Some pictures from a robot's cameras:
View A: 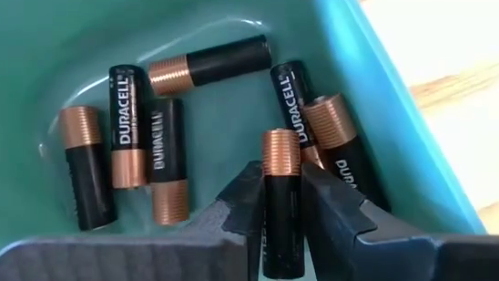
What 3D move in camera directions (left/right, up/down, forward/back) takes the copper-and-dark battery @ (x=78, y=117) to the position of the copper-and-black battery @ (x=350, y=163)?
Right by 103 millimetres / down by 17 millimetres / back by 9 millimetres.
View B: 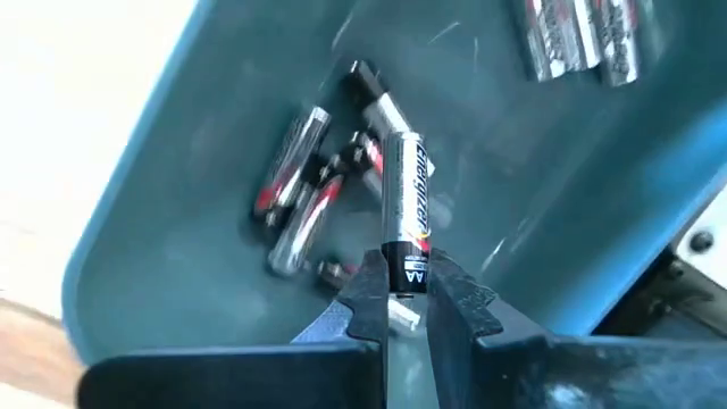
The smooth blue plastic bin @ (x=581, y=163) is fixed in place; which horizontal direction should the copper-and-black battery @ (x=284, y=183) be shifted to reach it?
Right.
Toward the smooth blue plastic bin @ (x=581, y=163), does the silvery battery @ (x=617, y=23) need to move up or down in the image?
Down.
